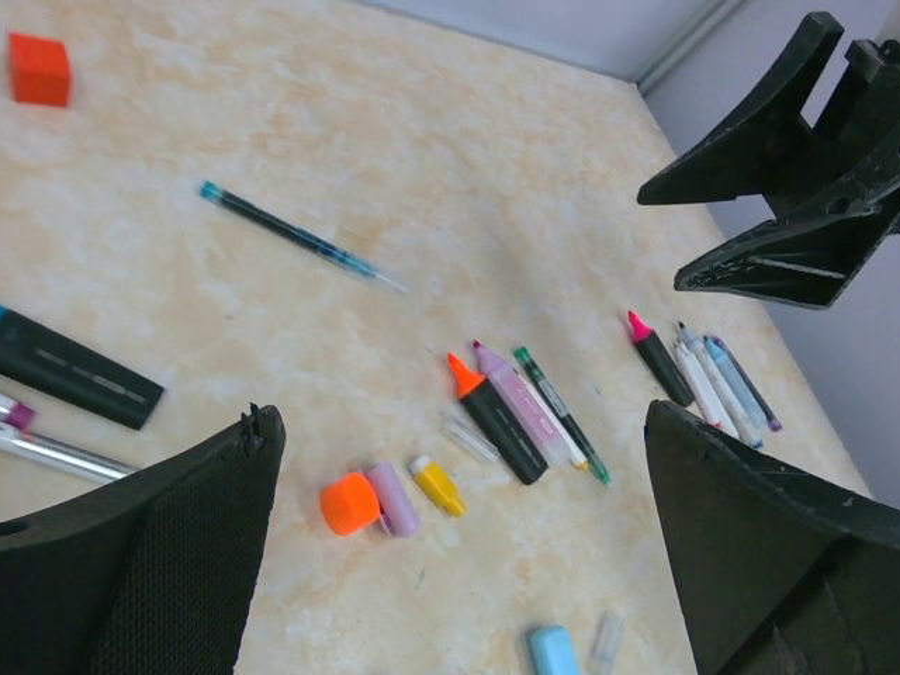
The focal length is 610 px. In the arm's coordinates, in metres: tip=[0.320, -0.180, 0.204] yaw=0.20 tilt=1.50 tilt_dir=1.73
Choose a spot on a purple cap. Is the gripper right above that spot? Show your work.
Purple cap: at (398, 513)
Where the gripper would land: (242, 580)
Gap right in the picture ≈ 0.067 m
Gap up in the picture ≈ 0.038 m
Picture right, in the arm's axes = (cos(yaw), sin(yaw)) = (cos(0.20), sin(0.20)) = (0.980, 0.199)
Picture up, in the arm's axes = (-sin(yaw), cos(yaw)) = (-0.199, 0.980)
Move = gap right · picture right + gap up · picture up = 0.067 · (0.980, 0.199) + 0.038 · (-0.199, 0.980) = (0.058, 0.051) m
Goal = tip + move = (0.320, -0.180) + (0.058, 0.051) = (0.378, -0.129) m
Length of the move = √(0.058² + 0.051²) = 0.077 m
Lined up (within 0.02 m)? 0.077 ≥ 0.02, so no
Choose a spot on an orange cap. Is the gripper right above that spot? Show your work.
Orange cap: at (348, 498)
Where the gripper would land: (242, 580)
Gap right in the picture ≈ 0.035 m
Gap up in the picture ≈ 0.038 m
Picture right, in the arm's axes = (cos(yaw), sin(yaw)) = (cos(0.20), sin(0.20)) = (0.980, 0.199)
Picture up, in the arm's axes = (-sin(yaw), cos(yaw)) = (-0.199, 0.980)
Move = gap right · picture right + gap up · picture up = 0.035 · (0.980, 0.199) + 0.038 · (-0.199, 0.980) = (0.027, 0.044) m
Goal = tip + move = (0.320, -0.180) + (0.027, 0.044) = (0.347, -0.136) m
Length of the move = √(0.027² + 0.044²) = 0.052 m
Lined up (within 0.02 m)? 0.052 ≥ 0.02, so no
